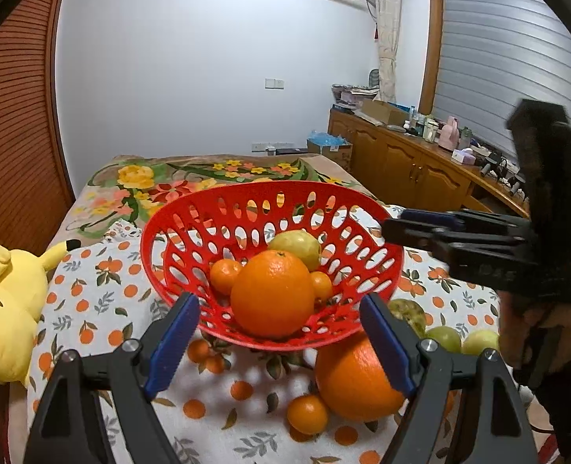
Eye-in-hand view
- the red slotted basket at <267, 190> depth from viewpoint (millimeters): 321
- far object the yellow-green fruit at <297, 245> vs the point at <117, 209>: point at <117, 209>
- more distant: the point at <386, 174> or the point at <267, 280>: point at <386, 174>
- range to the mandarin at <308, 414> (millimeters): 148
